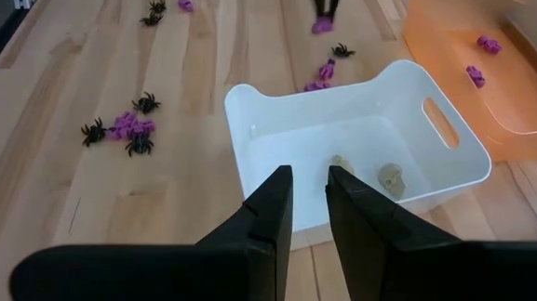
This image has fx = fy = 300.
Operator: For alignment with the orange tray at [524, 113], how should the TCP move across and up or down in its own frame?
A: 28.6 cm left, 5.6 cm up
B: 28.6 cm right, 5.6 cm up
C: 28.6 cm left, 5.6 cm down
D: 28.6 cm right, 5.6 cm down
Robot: D
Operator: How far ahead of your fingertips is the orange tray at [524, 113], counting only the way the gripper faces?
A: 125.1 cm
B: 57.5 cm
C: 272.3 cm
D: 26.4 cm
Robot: D
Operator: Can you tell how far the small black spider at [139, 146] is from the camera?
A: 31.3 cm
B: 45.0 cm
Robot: A
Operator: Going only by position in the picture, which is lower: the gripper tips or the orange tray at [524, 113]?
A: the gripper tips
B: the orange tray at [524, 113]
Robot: A
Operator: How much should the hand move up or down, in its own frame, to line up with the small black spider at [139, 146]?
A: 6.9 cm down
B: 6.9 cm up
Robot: A
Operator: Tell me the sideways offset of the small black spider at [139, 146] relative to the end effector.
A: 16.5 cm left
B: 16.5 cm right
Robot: A
